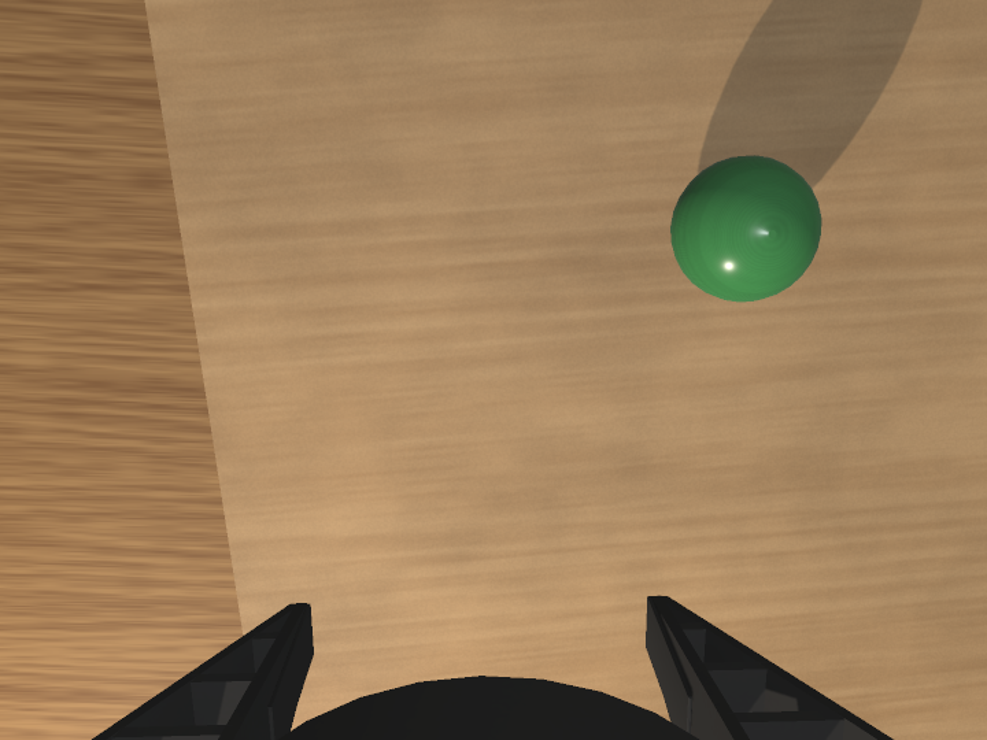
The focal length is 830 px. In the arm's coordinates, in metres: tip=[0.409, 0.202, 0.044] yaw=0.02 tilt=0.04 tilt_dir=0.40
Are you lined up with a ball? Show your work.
Ball: at (746, 228)
Where the gripper would land: (464, 438)
Error right in the picture ≈ 0.071 m
Error up in the picture ≈ 0.066 m
Picture right, in the arm's axes = (cos(yaw), sin(yaw)) = (cos(0.02), sin(0.02)) = (1.000, 0.020)
Picture up, in the arm's axes = (-sin(yaw), cos(yaw)) = (-0.020, 1.000)
Move = error right · picture right + error up · picture up = 0.071 · (1.000, 0.020) + 0.066 · (-0.020, 1.000) = (0.070, 0.067) m
New position = tip + move = (0.409, 0.202) + (0.070, 0.067) = (0.479, 0.269) m
Distance to move = √(0.070² + 0.067²) = 0.097 m
Lined up (within 0.02 m)? 0.097 ≥ 0.02, so no
